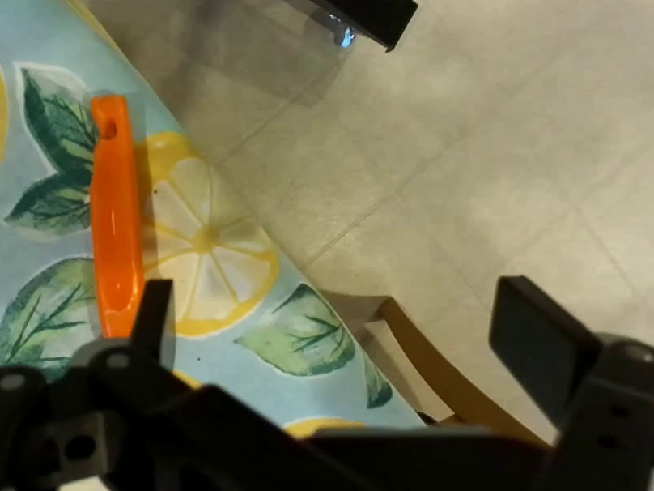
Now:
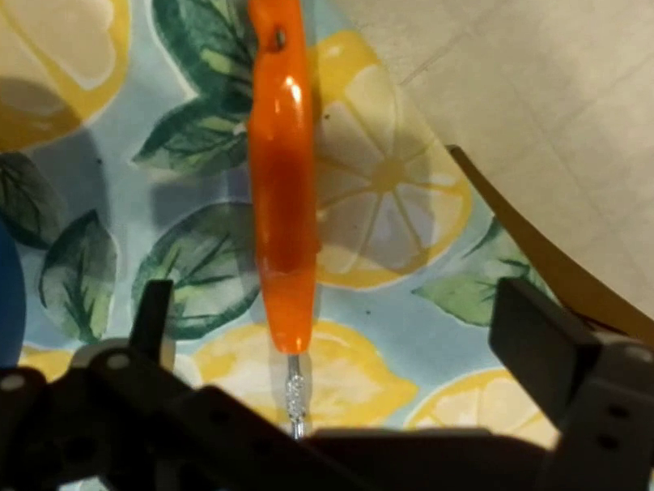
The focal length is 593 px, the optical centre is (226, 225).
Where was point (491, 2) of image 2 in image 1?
[410, 168]
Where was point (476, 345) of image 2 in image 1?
[294, 394]
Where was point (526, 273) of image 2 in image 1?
[333, 331]
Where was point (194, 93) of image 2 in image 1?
[54, 170]
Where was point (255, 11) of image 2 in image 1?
[95, 111]
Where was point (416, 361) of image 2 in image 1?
hidden
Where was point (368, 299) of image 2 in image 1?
[198, 347]
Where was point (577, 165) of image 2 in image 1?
hidden
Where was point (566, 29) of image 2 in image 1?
[478, 193]
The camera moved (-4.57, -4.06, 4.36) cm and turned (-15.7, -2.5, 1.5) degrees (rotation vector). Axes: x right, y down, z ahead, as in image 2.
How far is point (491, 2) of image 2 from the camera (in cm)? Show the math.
Match in image 1: (410, 168)
Lens distortion: small
Without the rotation = (410, 168) rotated by (15.7, 2.5, -1.5) degrees = (449, -13)
Shift in x = 449 - 491 = -42 px
Pixels from centre = 449 - 226 = 223 px
Depth = (focal length * move right - pixels from centre * move ahead) / shift = (593 * (-4.57) - 223 * 4.36) / (-42) = (-2710.01 - 972.28) / (-42) = -3682.29 / (-42) = 87.7 cm
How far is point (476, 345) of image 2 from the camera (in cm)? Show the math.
Match in image 1: (294, 394)
Lens distortion: small
Without the rotation = (294, 394) rotated by (15.7, 2.5, -1.5) degrees = (320, 226)
Shift in x = 320 - 476 = -156 px
Pixels from centre = 320 - 226 = 94 px
Depth = (focal length * move right - pixels from centre * move ahead) / shift = (593 * (-4.57) - 94 * 4.36) / (-156) = (-2710.01 - 409.84) / (-156) = -3119.85 / (-156) = 20.0 cm
